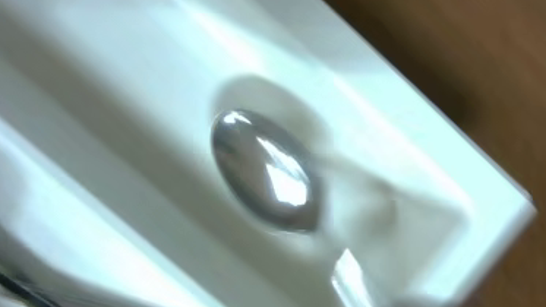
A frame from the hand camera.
Prompt: Roughly how far is pixel (328, 193) from pixel (63, 79) in the actual scene?
[a] 4.7 centimeters
[b] 8.0 centimeters
[c] 13.4 centimeters
Response: [c]

Prompt: Along the viewing direction, how far away is pixel (328, 193)?
[a] 11.2 centimeters
[b] 33.8 centimeters
[c] 23.4 centimeters
[d] 16.2 centimeters
Response: [c]

Prompt: What's the camera depth reading for pixel (37, 126)?
[a] 7.5 centimeters
[b] 13.2 centimeters
[c] 23.0 centimeters
Response: [c]

Prompt: What distance is pixel (120, 82) from the camera at?
[a] 43.6 centimeters
[b] 23.5 centimeters
[c] 12.6 centimeters
Response: [b]

